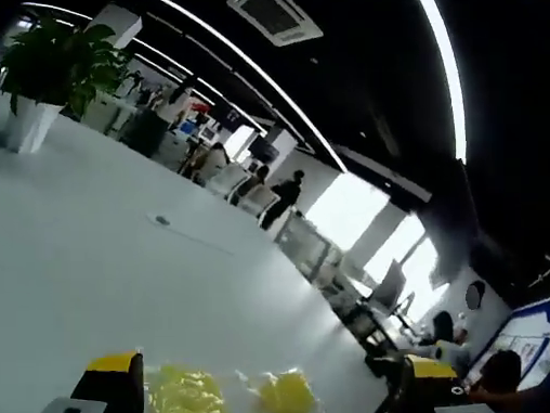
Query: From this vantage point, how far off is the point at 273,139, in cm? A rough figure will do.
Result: 622 centimetres
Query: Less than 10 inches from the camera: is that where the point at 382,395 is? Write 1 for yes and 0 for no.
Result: 0
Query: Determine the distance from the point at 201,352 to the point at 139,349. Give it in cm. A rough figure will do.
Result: 9 centimetres
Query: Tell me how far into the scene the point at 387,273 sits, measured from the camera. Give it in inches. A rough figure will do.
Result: 34 inches
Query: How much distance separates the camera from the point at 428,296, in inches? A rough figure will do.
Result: 127 inches
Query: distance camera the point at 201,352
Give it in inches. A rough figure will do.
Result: 10 inches
